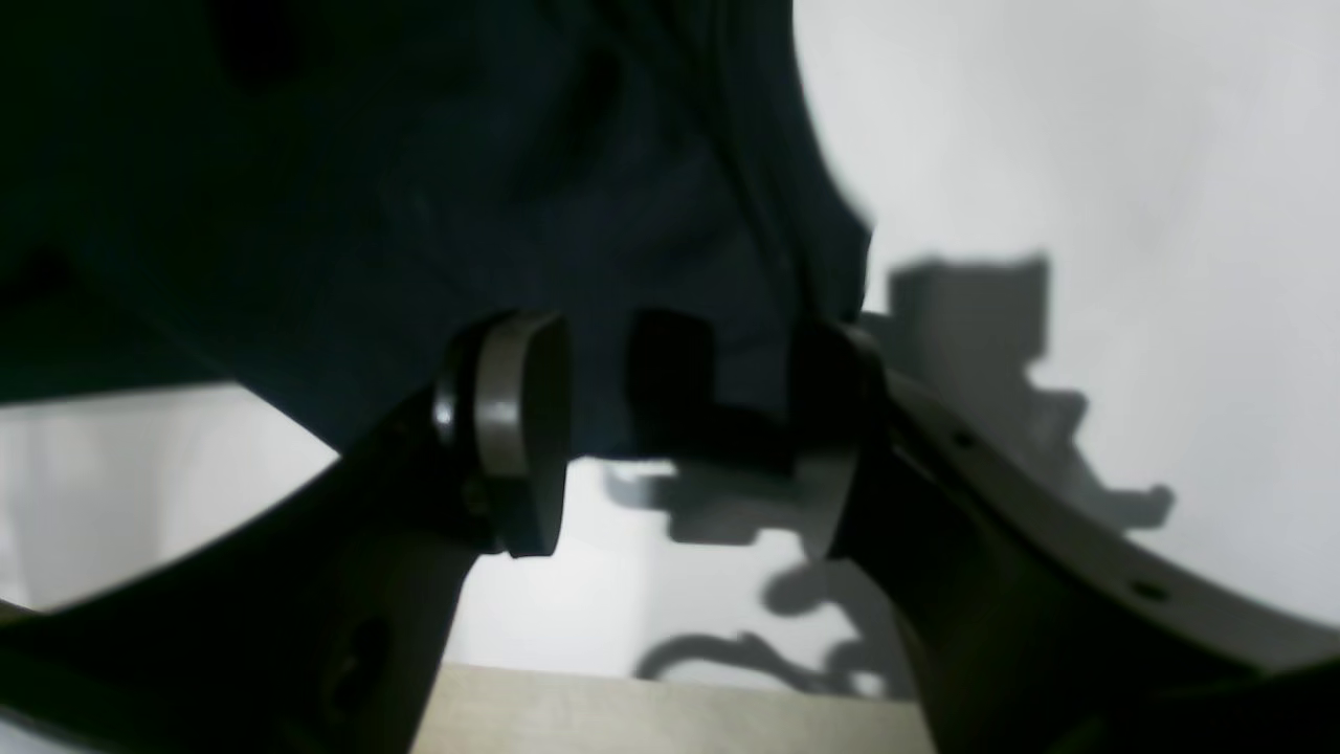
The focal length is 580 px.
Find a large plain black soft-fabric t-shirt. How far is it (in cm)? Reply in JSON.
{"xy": [370, 171], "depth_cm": 18.2}
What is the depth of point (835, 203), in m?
0.178
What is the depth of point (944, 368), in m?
0.188
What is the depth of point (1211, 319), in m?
0.172
